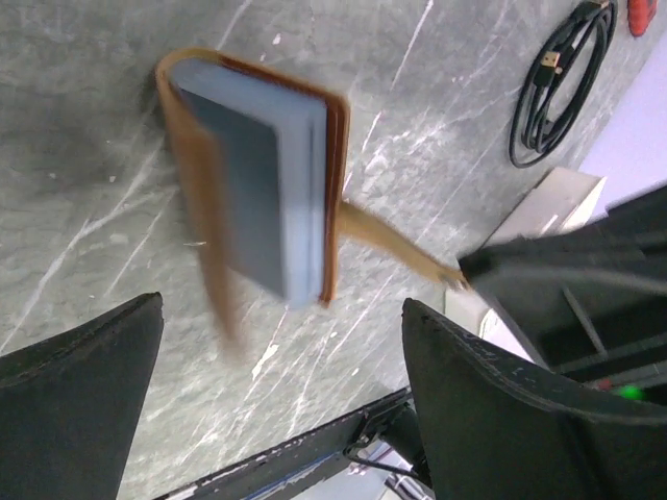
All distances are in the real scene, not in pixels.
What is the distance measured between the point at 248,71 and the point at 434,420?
0.149m

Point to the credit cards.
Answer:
(270, 193)

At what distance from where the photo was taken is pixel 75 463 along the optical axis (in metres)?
0.088

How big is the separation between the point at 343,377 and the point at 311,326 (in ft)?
0.437

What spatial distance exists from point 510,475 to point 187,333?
8.52 inches

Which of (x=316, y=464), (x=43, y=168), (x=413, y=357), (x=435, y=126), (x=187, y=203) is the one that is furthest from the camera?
(x=316, y=464)

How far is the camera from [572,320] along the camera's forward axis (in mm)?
182

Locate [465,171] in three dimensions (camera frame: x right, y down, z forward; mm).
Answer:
(122, -73, 429)

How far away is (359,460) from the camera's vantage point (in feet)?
2.085

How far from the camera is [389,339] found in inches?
20.17

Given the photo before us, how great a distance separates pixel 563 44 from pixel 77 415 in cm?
48.0

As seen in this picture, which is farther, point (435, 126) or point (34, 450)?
point (435, 126)

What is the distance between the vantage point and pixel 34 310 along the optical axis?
17.9 cm

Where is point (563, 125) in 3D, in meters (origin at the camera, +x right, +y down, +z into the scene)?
(0.265, -0.144, 0.539)

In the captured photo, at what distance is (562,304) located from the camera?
171 millimetres

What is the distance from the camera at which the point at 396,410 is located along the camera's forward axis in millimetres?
658

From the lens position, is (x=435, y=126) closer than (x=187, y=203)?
No

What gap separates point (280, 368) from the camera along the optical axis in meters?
0.363
